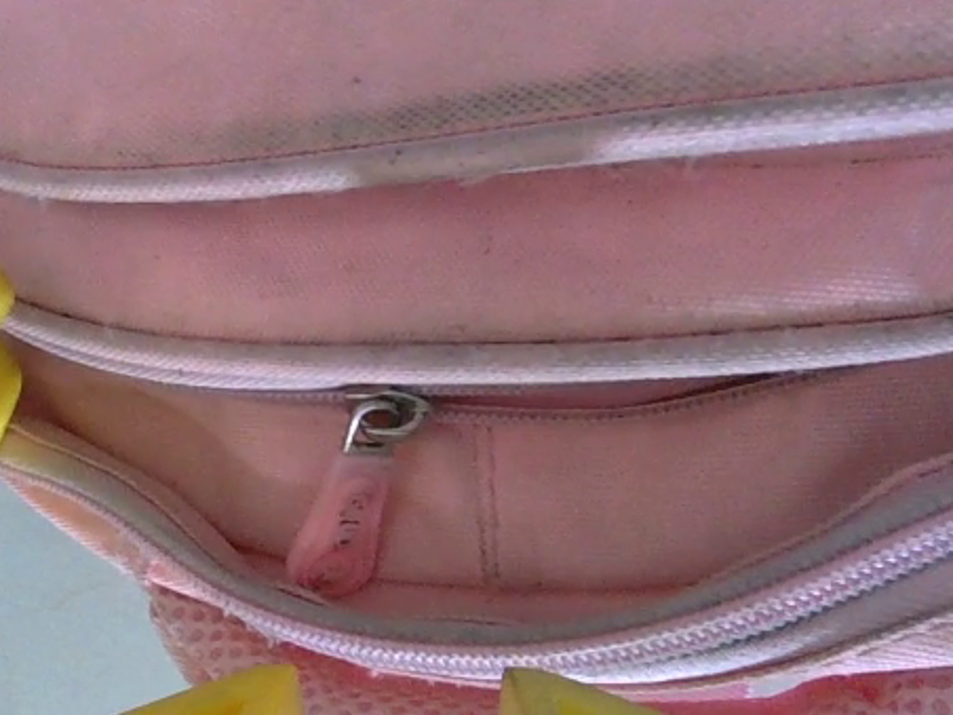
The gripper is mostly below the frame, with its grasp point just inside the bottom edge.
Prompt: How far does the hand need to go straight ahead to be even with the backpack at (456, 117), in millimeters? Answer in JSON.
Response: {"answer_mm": 38}

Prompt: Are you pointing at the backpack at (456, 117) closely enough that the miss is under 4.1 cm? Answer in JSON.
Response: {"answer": false}

